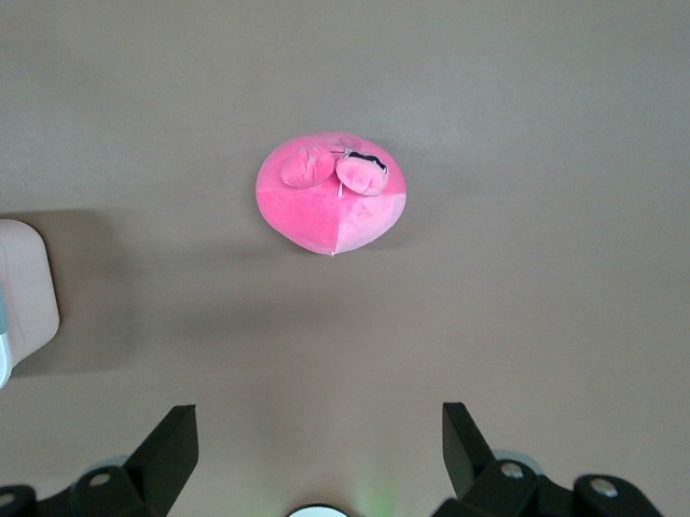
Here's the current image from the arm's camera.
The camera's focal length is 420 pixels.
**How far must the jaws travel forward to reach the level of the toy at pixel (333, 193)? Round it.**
The remaining forward travel before the fingers are even with the toy at pixel (333, 193) is 0.29 metres.

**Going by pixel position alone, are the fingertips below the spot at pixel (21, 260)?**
Yes.

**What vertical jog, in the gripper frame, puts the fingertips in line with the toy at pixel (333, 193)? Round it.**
In the gripper's frame, the vertical correction needed to align with the toy at pixel (333, 193) is 0.10 metres up.

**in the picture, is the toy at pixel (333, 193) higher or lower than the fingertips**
The toy at pixel (333, 193) is higher in the picture.

